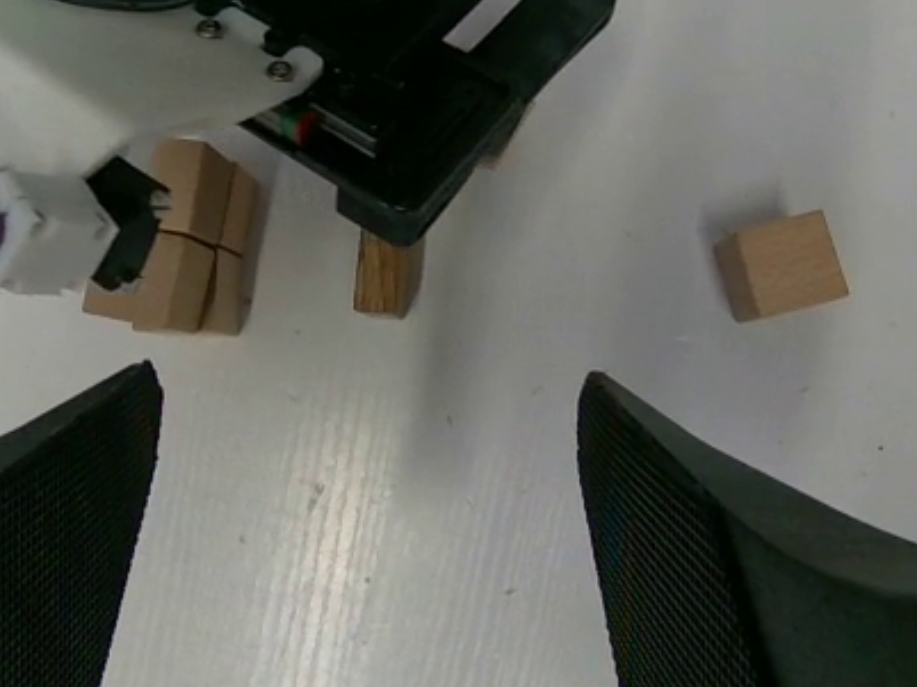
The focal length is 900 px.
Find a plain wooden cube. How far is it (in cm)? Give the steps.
Location: (778, 265)
Edges: (724, 281), (835, 253)
Apparent size = sqrt((835 - 724)^2 + (281 - 253)^2) = 114 px
Physical size ≈ 3.6 cm
Depth = focal length * physical size / apparent size = 900 * 3.6 / 114 = 28.4 cm
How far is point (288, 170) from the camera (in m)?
0.34
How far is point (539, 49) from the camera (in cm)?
23.1
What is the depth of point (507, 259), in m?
0.33
